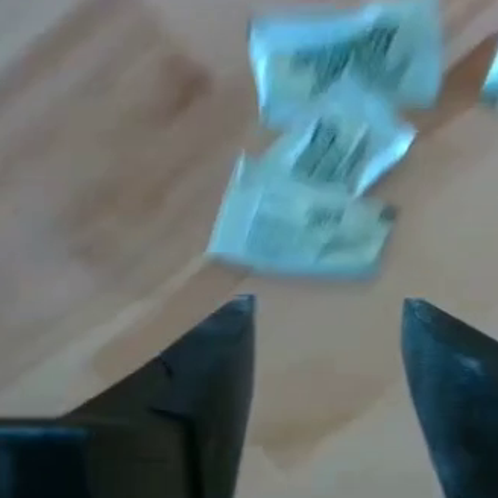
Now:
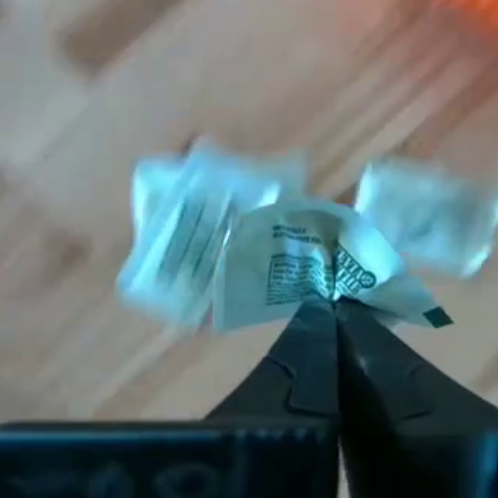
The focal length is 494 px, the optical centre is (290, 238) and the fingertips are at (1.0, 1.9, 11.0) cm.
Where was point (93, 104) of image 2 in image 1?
out of view
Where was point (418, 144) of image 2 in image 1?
out of view
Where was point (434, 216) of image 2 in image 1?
out of view
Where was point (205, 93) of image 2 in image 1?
out of view
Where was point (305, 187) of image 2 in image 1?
[440, 35]
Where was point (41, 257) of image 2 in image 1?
[159, 85]
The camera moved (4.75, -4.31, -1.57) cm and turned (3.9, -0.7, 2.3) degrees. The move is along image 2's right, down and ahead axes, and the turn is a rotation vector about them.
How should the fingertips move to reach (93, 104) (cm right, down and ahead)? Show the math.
Same point in image 1: out of view, so can't triangulate
Depth: about 17.1 cm
Right of the camera = (x - centre x) * depth / focal length = (93 - 290) * 17.1 / 494 = -6.8 cm
Down from the camera = (y - centre y) * depth / focal length = (104 - 238) * 17.1 / 494 = -4.6 cm
Offset = (right, down, depth) - fingertips = (-6.8, -4.6, 17.1) - (1.0, 1.9, 11.0) = (-7.8, -6.5, 6.1) cm
Between the fingers? no
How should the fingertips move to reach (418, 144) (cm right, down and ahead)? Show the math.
Same point in image 1: out of view, so can't triangulate
Depth: about 19.2 cm
Right of the camera = (x - centre x) * depth / focal length = (418 - 290) * 19.2 / 494 = 5.0 cm
Down from the camera = (y - centre y) * depth / focal length = (144 - 238) * 19.2 / 494 = -3.7 cm
Offset = (right, down, depth) - fingertips = (5.0, -3.7, 19.2) - (1.0, 1.9, 11.0) = (4.0, -5.6, 8.2) cm
Between the fingers? no
